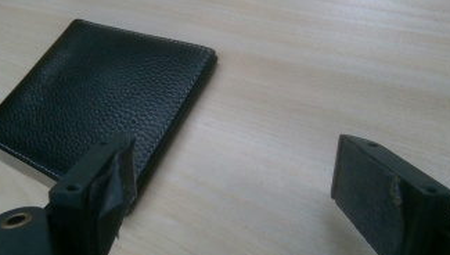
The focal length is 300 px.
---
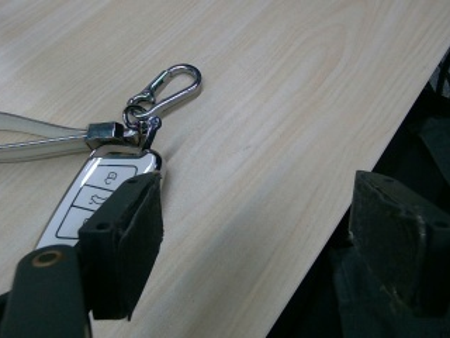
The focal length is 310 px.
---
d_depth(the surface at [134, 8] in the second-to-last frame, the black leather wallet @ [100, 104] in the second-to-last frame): 5 centimetres
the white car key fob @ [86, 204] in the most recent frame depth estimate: 13 centimetres
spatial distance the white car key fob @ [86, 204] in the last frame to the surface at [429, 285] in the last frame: 12 centimetres
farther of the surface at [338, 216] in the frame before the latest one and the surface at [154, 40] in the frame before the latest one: the surface at [154, 40] in the frame before the latest one
